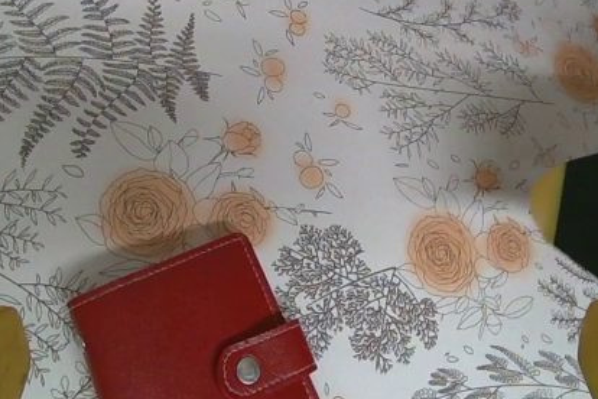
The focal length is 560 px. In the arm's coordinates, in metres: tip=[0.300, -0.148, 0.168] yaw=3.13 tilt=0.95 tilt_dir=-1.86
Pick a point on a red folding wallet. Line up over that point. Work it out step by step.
Red folding wallet: pixel (200, 366)
Going straight down, the gripper lands at: (175, 365)
Offset right in the picture ≈ 0.009 m
Offset up in the picture ≈ 0.000 m
Picture right, in the arm's axes = (cos(yaw), sin(yaw)) = (cos(3.13), sin(3.13)) = (-1.000, 0.012)
Picture up, in the arm's axes = (-sin(yaw), cos(yaw)) = (-0.012, -1.000)
Move = offset right × picture right + offset up × picture up = 0.009 × (-1.000, 0.012) + 0.000 × (-0.012, -1.000) = (-0.009, 0.000) m
Target = tip + move = (0.300, -0.148) + (-0.009, 0.000) = (0.291, -0.148) m
Length of the move = √((-0.009)² + 0.000²) = 0.009 m
Lined up before the move (within 0.02 m)? 0.009 < 0.02, so yes
